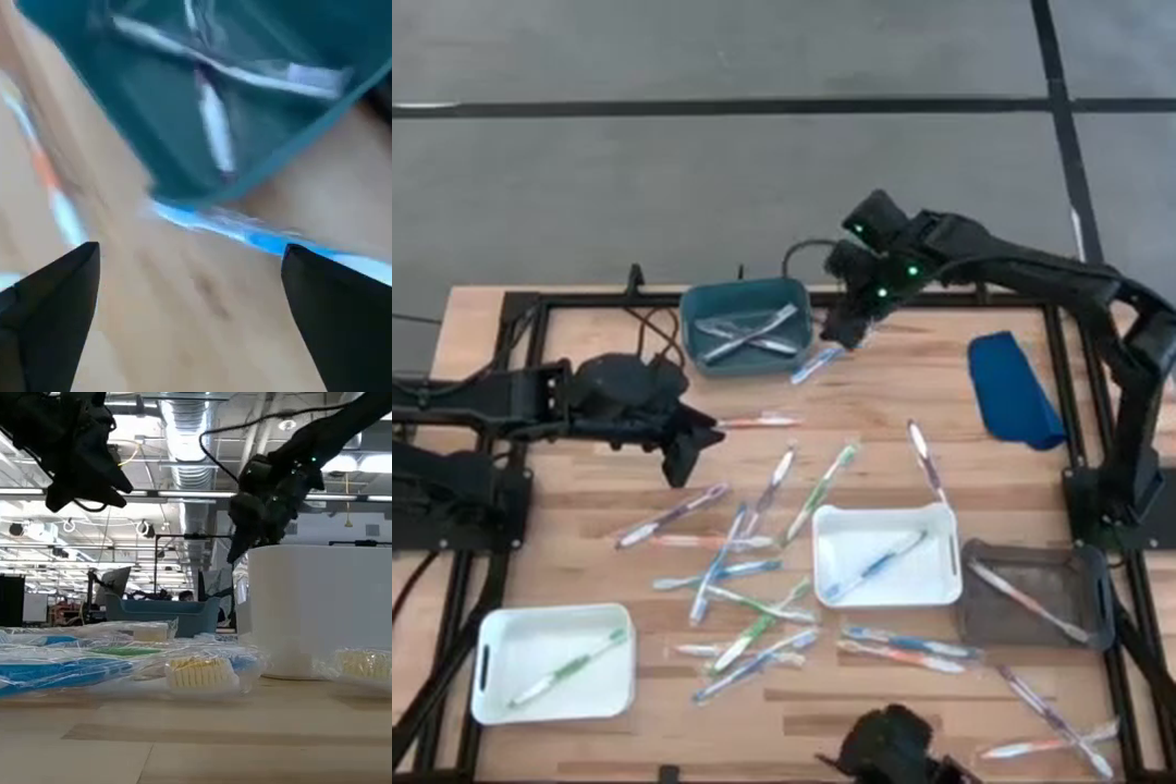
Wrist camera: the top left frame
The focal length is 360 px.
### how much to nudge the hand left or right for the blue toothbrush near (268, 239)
Right by 0.058 meters.

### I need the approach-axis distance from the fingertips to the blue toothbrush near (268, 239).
Roughly 0.104 meters.

